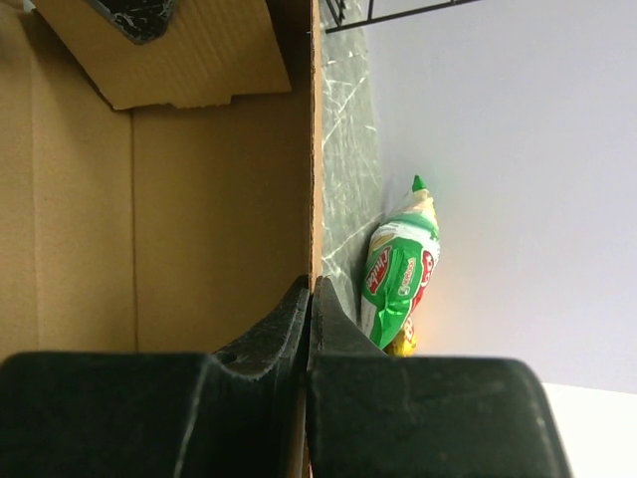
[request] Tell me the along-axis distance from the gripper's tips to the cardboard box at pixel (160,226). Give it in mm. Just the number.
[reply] 41
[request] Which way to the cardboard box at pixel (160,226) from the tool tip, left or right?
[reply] left
